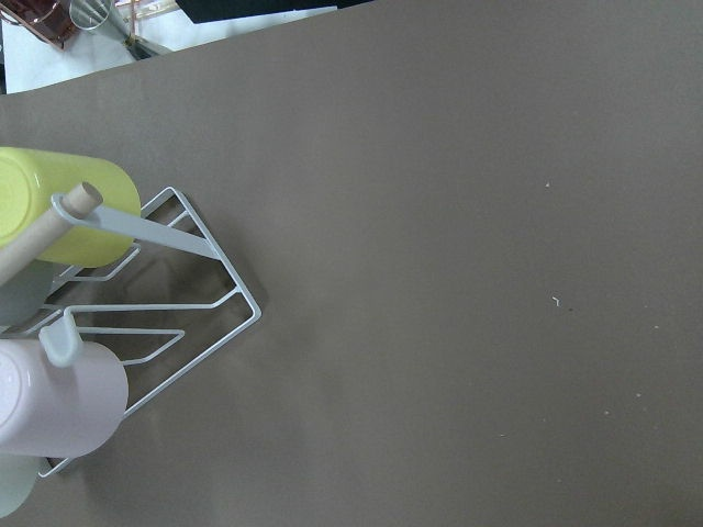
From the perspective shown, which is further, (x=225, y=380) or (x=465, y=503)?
(x=225, y=380)

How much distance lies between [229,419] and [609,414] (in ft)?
0.926

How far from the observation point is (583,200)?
375 mm

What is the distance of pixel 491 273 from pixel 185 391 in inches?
10.20

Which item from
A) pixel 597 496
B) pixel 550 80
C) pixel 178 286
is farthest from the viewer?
pixel 178 286

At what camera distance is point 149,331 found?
1.226 feet

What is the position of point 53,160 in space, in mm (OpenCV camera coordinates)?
(-173, -61, 295)

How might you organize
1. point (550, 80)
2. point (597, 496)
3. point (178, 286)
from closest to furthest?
point (597, 496), point (550, 80), point (178, 286)

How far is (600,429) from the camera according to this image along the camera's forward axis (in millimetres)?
359

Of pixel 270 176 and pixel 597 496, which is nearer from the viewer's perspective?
pixel 597 496

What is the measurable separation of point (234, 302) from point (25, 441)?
0.569 ft

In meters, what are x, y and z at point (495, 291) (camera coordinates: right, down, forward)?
(0.107, 0.019, 0.380)

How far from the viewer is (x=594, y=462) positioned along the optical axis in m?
0.357

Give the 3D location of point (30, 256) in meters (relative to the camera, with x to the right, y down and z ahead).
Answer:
(-0.163, -0.005, 0.258)

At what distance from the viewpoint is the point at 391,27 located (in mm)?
412

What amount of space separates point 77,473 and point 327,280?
0.865 feet

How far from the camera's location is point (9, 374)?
0.266 m

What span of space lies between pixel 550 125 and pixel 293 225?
0.693ft

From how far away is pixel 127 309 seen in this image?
31.4cm

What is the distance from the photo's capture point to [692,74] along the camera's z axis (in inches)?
14.59

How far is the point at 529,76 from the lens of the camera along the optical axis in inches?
15.36

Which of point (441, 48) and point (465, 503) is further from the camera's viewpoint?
point (441, 48)

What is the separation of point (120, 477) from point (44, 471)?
0.221 feet
